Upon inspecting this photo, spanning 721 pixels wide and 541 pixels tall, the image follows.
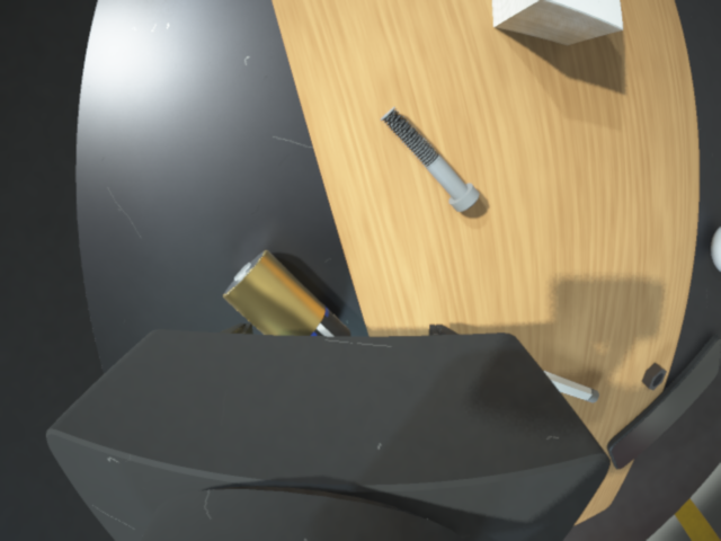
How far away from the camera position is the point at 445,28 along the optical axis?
0.373 ft

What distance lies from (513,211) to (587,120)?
0.204 feet

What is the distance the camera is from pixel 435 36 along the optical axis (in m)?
0.115

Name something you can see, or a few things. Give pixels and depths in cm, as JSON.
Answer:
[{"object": "phone", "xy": [666, 406], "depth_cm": 21.2}, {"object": "nut", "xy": [651, 374], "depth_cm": 19.1}, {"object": "bolt", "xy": [433, 161], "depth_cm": 12.5}, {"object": "battery", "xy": [279, 301], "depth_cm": 12.6}]

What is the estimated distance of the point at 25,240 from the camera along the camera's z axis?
0.910 feet

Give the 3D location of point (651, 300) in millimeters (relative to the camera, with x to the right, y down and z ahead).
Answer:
(194, 20, 173)

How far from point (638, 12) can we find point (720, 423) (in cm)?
59.2

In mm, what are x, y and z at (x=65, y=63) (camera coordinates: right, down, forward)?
(-376, -264, 270)

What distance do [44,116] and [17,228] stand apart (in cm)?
13.9

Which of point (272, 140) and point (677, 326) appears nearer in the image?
point (272, 140)

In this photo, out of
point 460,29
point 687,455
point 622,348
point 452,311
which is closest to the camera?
point 460,29

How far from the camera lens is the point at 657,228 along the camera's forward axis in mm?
154

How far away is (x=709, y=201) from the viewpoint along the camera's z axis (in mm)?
151

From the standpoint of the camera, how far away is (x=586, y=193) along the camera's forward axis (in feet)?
0.471

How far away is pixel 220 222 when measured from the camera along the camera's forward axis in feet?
0.449

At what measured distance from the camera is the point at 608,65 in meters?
0.120

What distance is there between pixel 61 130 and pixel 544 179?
0.523 metres

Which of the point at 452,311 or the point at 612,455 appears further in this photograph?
the point at 612,455
